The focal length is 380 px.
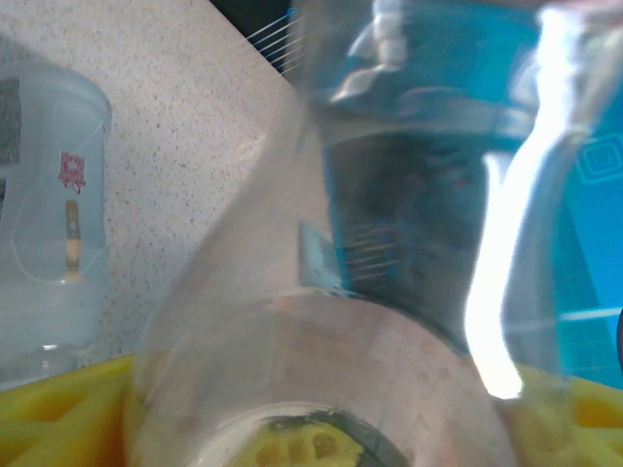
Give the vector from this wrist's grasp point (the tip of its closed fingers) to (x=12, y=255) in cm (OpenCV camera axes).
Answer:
(-15.5, -2.3, 10.0)

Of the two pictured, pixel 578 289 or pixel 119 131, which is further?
pixel 578 289

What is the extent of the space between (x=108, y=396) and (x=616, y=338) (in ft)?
2.254

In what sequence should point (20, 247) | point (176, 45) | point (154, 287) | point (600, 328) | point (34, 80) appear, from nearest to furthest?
point (20, 247)
point (34, 80)
point (154, 287)
point (176, 45)
point (600, 328)

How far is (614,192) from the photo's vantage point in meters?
0.590

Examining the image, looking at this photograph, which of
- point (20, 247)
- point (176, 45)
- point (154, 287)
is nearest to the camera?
point (20, 247)

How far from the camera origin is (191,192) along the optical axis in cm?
40.6

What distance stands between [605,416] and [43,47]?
1.265 ft

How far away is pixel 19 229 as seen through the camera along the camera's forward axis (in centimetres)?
19.7

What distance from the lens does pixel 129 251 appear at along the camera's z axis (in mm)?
317

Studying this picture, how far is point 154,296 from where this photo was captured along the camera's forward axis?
1.078ft

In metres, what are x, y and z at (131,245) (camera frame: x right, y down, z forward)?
(-0.153, 0.011, 0.321)

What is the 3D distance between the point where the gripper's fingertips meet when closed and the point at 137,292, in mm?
266

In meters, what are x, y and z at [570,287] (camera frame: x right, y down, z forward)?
(0.413, 0.087, 0.597)

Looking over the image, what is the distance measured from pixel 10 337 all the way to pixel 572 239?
0.715 meters

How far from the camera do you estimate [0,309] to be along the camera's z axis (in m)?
0.189

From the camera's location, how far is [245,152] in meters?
0.527

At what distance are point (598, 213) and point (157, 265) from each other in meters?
0.650

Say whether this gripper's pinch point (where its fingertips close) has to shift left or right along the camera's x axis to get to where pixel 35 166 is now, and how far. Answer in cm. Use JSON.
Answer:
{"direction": "left", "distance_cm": 15.4}

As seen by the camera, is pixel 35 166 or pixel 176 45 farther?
pixel 176 45

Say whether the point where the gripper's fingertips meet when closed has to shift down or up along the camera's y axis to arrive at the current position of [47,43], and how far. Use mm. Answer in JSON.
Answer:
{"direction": "up", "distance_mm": 183}

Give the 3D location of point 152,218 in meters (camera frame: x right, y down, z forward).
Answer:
(-0.147, -0.013, 0.349)

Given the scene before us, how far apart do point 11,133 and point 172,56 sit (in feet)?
0.870

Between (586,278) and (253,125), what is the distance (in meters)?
0.566

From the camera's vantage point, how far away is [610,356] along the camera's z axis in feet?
1.789

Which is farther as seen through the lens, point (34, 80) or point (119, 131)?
point (119, 131)

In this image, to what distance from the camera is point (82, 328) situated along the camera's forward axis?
210 millimetres
